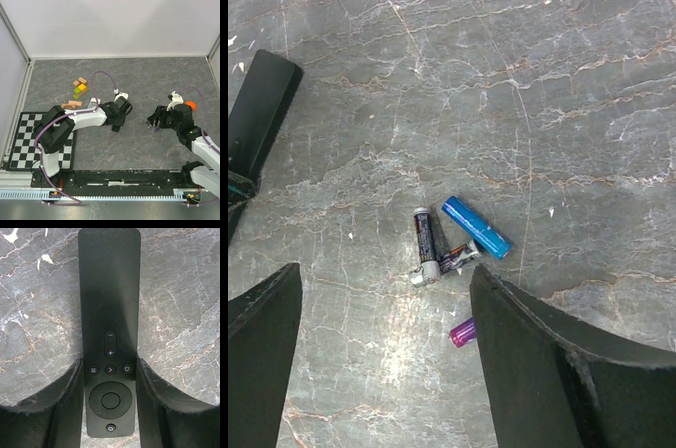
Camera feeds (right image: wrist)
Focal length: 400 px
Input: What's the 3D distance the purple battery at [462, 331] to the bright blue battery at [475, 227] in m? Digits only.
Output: 0.056
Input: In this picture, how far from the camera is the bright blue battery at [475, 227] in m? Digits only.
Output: 0.217
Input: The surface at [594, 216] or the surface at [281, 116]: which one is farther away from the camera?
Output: surface at [281, 116]
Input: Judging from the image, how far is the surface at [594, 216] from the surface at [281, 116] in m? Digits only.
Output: 0.206
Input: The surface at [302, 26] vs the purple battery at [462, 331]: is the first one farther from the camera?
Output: yes
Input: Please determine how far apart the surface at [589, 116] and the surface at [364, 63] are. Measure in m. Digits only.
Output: 0.138
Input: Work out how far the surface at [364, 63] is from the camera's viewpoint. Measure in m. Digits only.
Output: 0.251
